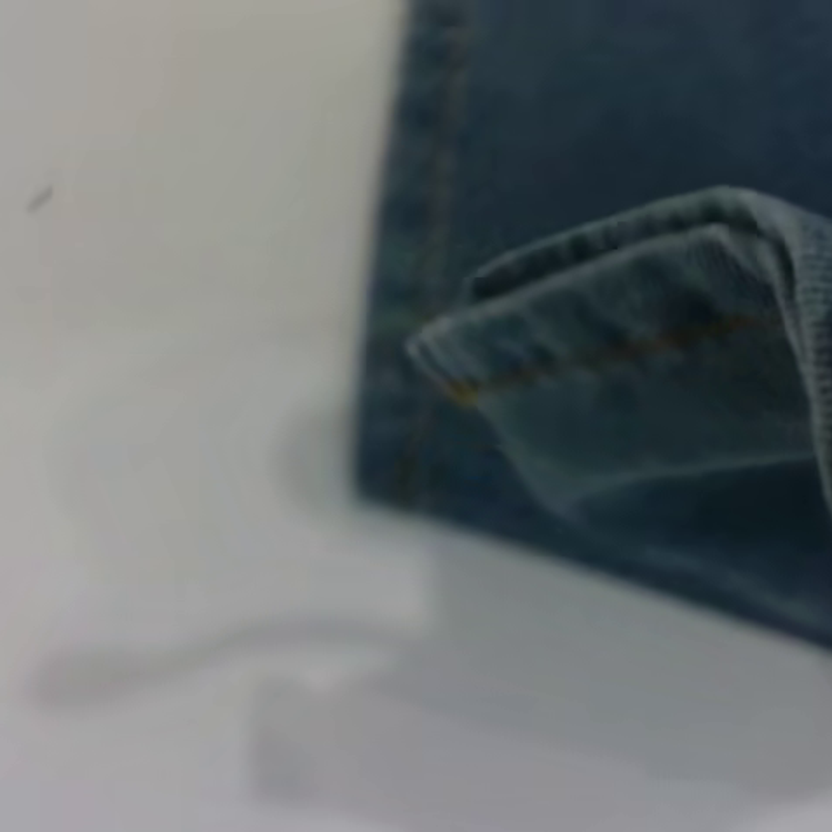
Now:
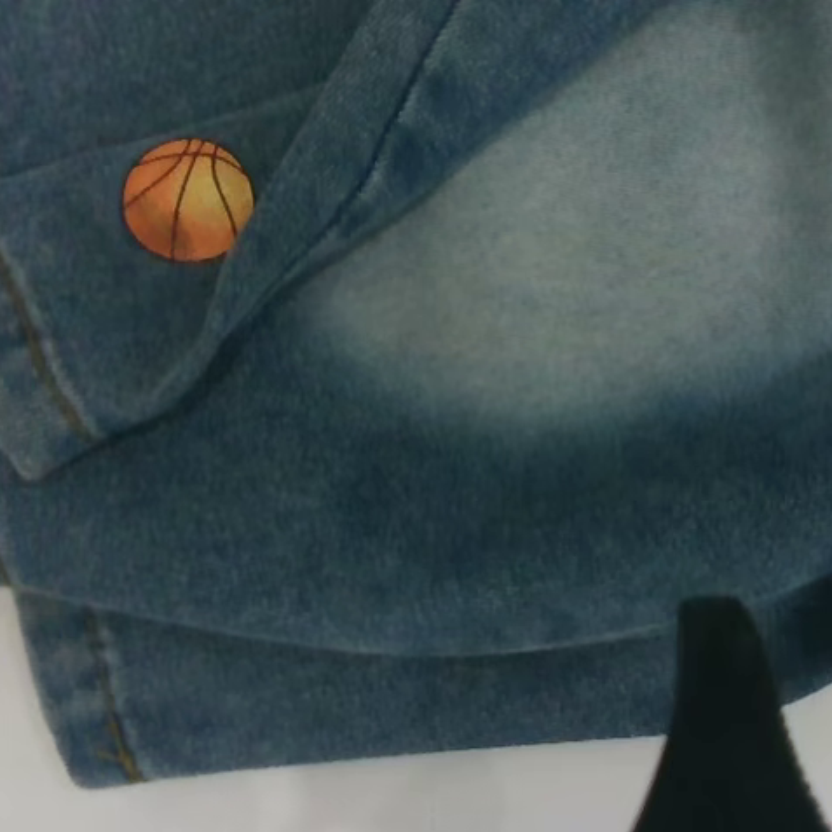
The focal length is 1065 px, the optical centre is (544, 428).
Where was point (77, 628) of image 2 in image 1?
[414, 213]
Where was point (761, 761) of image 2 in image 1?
on the gripper
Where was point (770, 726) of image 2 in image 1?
on the gripper
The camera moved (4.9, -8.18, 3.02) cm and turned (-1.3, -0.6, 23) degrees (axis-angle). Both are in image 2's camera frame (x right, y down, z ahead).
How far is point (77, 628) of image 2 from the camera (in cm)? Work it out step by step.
In image 1: (414, 213)
Lens distortion: small
Without the rotation = (414, 213) rotated by (1.3, 0.6, -23) degrees = (346, 255)
Disparity in y = 255 − 628 = -373 px
Pixels from centre = 255 − 428 = -173 px
Depth = (focal length × move down − pixels from centre × move ahead) ÷ disparity = (1065 × (-8.18) − (-173) × 3.02) ÷ (-373) = (-8711.7 − (-522.46)) ÷ (-373) = -8189.24 ÷ (-373) = 22.0 cm
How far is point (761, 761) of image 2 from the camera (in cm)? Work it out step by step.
In image 1: it moves with the camera, so can't triangulate
Depth by eye ≈ 9.1 cm
